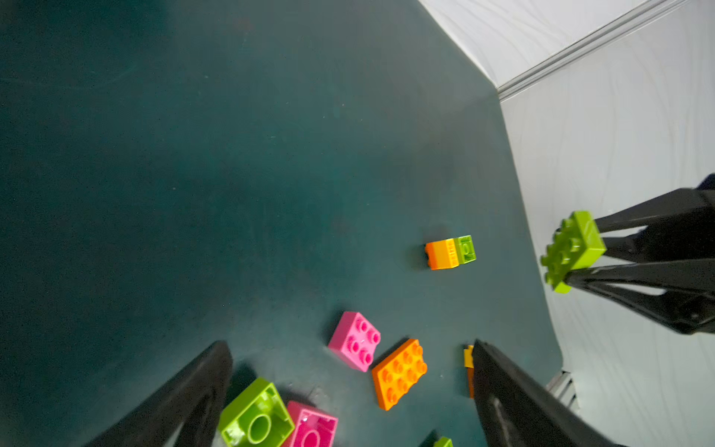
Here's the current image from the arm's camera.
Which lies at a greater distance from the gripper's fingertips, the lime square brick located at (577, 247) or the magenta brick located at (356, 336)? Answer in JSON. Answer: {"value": "lime square brick"}
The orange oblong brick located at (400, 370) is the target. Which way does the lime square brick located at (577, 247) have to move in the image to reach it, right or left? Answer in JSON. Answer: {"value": "left"}
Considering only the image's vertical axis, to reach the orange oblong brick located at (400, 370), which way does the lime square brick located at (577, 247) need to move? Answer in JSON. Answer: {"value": "down"}
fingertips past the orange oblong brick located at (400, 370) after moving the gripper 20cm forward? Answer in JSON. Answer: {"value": true}
